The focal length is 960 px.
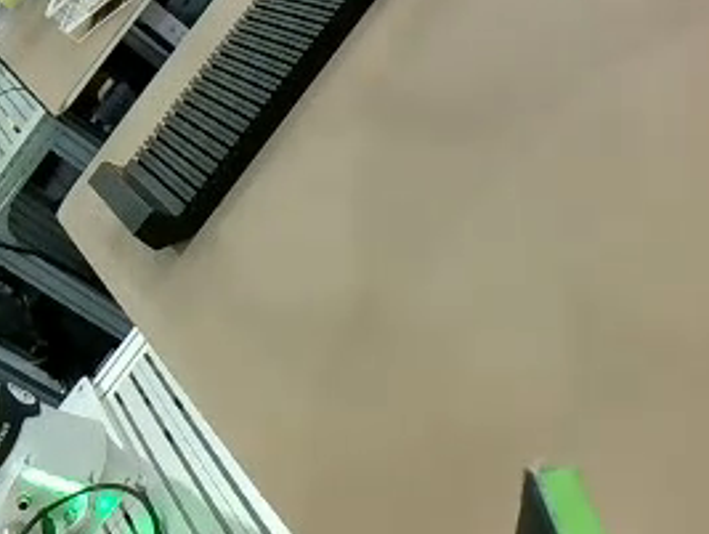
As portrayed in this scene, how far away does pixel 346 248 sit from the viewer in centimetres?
68.8

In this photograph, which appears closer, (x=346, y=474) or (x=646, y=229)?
(x=646, y=229)

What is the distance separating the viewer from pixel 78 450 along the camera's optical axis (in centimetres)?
98.3

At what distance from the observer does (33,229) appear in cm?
214.9

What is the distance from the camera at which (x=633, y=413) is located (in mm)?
457

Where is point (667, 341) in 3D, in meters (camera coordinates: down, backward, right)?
(0.038, -0.464, 0.158)

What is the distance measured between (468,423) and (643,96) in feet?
0.73

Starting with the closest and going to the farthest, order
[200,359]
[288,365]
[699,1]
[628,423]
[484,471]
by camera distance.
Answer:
[628,423], [484,471], [699,1], [288,365], [200,359]

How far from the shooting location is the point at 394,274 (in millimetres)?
639

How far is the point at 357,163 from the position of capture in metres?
0.73

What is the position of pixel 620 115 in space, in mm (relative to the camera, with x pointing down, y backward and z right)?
(-90, -568, 164)

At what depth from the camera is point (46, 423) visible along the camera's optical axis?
3.194 feet

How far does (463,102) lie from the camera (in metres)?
0.68

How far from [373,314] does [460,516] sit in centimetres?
17.6

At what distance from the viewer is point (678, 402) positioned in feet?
1.45

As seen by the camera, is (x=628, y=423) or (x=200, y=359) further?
(x=200, y=359)

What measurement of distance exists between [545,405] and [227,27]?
2.220 feet

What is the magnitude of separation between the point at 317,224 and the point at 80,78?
4.311 ft

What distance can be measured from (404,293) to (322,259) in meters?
0.10

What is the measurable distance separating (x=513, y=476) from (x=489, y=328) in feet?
0.33

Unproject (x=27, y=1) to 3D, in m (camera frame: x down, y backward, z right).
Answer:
(-0.747, -2.499, -0.907)

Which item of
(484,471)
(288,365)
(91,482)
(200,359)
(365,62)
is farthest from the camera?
(91,482)

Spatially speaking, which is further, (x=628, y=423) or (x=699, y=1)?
(x=699, y=1)
